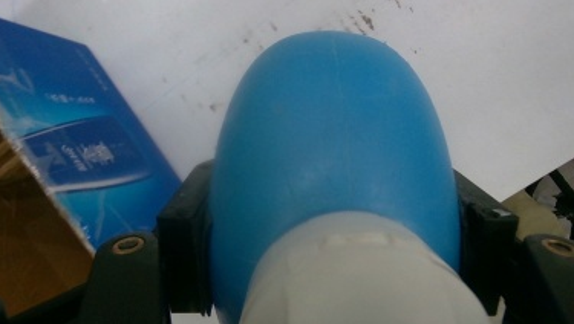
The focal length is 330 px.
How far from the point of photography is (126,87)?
350 mm

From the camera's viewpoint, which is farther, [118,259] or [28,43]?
[28,43]

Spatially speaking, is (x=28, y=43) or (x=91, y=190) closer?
(x=91, y=190)

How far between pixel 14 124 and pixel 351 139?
21.6 centimetres

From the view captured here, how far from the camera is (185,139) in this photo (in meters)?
0.357

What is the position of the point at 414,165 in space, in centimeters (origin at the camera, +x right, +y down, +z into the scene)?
(3.1, 0.1, 8.0)

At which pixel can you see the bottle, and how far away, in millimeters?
[334,164], 75 millimeters

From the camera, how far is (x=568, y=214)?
0.896 metres

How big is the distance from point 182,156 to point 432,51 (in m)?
0.283

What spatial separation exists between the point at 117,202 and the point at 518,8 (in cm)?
40.9

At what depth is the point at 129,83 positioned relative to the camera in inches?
13.75

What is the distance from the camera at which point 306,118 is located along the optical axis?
0.079m

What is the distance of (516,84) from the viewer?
338mm

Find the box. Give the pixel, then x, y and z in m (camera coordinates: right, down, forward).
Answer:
[78, 141], at (-0.153, -0.015, 0.244)

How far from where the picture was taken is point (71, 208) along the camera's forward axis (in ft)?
0.664

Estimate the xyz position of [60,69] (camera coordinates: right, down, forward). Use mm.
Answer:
(-189, -77, 275)

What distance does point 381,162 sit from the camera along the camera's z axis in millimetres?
77

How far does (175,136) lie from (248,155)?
299mm

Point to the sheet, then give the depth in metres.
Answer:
[498, 66], 0.336 metres

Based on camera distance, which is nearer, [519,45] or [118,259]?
[118,259]
